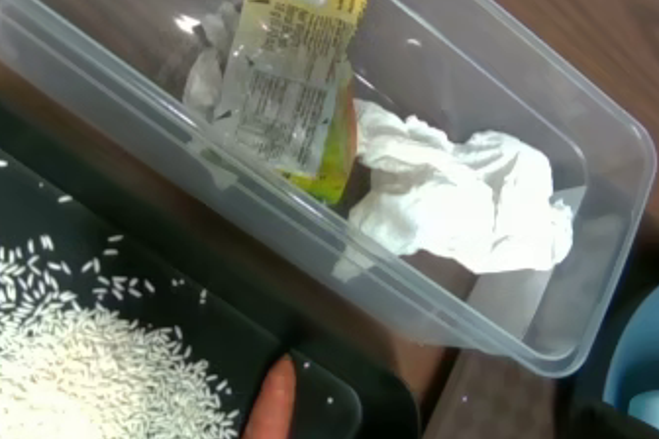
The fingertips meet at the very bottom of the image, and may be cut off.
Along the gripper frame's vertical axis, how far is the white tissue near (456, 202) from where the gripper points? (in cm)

Down by 5.8 centimetres

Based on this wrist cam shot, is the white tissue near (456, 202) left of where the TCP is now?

No

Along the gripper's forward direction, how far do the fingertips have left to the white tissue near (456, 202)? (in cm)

20.5 centimetres

